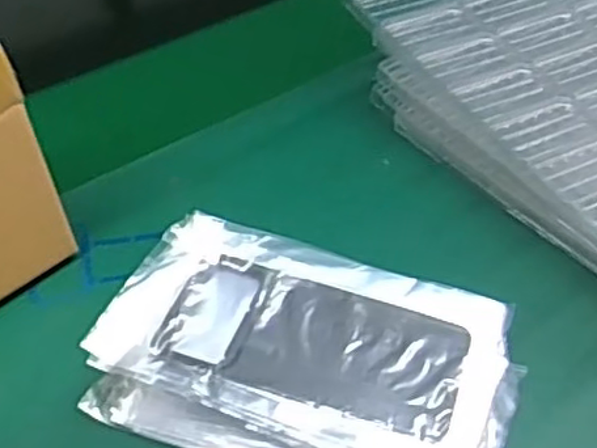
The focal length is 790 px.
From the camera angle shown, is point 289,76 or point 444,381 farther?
point 289,76

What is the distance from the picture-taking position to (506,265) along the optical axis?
49.5 cm

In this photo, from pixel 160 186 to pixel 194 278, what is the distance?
141mm

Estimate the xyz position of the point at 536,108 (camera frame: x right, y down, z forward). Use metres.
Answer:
(0.157, -0.077, 0.509)

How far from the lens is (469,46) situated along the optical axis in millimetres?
560

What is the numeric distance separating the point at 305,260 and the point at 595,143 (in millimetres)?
196

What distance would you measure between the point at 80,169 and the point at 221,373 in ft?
0.749

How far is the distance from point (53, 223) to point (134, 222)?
63mm

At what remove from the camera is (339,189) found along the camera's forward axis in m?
0.558

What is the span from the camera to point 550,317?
46.7 centimetres

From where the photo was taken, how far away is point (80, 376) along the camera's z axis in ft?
1.474

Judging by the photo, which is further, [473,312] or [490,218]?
[490,218]

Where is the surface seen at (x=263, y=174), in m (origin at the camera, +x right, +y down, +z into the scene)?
(-0.024, -0.035, 0.574)

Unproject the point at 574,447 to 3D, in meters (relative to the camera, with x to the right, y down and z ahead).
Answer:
(0.146, 0.119, 0.413)

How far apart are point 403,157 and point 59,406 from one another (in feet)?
0.931

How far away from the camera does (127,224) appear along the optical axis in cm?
54.5

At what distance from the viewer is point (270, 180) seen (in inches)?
22.42

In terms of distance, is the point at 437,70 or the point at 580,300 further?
the point at 437,70

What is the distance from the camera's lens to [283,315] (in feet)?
1.425

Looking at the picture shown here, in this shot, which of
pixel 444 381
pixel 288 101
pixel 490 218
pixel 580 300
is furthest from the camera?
pixel 288 101

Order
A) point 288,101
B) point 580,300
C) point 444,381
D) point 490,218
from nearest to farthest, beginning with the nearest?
1. point 444,381
2. point 580,300
3. point 490,218
4. point 288,101

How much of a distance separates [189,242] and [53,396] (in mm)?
107

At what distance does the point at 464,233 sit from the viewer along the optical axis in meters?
0.518
